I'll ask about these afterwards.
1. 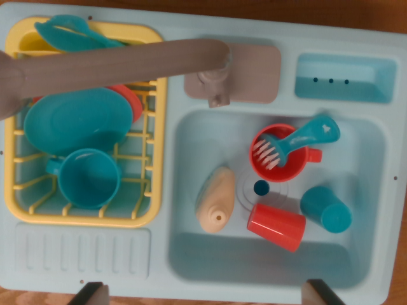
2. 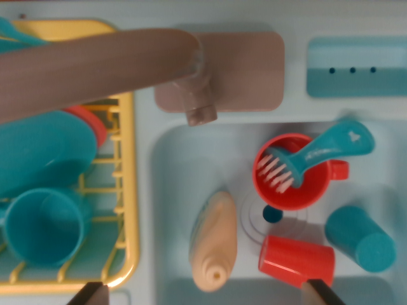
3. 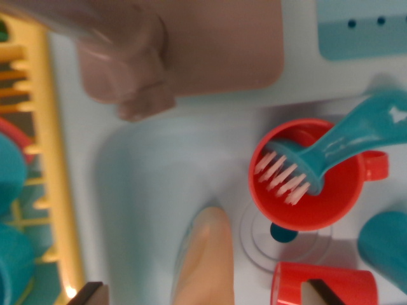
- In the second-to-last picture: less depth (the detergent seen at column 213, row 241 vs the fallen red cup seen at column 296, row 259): the detergent
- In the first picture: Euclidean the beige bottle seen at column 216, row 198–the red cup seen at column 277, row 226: 0.09 m
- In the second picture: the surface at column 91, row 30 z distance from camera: 0.25 m
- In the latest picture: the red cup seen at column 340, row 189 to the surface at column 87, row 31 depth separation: 0.12 m
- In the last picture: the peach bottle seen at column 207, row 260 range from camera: 0.19 m
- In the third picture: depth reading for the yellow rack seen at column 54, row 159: 0.17 m
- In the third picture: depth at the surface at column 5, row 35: 0.21 m
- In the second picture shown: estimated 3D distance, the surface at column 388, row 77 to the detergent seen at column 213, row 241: 0.19 m
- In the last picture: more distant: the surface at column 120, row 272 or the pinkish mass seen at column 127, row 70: the surface at column 120, row 272
